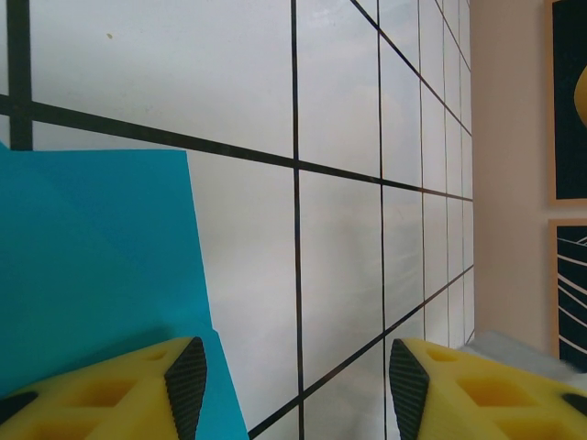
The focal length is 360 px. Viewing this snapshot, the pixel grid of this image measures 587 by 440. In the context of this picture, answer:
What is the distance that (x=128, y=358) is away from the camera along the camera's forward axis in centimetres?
7.7

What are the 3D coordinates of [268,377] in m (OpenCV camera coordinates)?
(-0.009, 0.059, 0.137)

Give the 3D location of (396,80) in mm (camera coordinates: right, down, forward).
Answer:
(77, -105, 267)

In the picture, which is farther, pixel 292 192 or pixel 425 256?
pixel 425 256

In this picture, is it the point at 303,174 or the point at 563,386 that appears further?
the point at 303,174

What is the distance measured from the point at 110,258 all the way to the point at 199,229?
0.099ft

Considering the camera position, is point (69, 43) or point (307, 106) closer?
point (69, 43)

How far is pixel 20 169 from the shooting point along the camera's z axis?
71 millimetres

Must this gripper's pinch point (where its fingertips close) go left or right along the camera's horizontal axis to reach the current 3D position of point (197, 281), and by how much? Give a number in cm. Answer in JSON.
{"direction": "left", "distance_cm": 2.9}

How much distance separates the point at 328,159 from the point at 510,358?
0.112 metres

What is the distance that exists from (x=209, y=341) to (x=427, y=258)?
268 mm

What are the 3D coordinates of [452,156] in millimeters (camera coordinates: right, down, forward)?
(193, -79, 433)

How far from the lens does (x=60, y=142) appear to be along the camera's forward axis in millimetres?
79

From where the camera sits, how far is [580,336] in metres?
0.548

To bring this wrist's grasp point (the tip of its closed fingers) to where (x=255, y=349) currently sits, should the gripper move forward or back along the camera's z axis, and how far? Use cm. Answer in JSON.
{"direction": "forward", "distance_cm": 3.8}

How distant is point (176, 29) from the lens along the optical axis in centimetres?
10.4

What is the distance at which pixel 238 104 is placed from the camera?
0.413ft

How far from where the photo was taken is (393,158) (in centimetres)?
25.7

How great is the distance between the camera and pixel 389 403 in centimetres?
24.4

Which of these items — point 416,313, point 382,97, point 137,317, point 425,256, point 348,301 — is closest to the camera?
point 137,317

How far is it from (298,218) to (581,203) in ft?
1.910

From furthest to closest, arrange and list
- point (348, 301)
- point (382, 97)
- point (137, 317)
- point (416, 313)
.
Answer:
1. point (416, 313)
2. point (382, 97)
3. point (348, 301)
4. point (137, 317)

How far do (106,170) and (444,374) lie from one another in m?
0.086

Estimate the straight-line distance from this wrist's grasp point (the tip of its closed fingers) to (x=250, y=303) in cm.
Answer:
4.0

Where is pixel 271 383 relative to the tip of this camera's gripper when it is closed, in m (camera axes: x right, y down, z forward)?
(-0.009, 0.028, 0.045)

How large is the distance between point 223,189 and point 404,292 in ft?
0.650

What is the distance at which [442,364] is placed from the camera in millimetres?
75
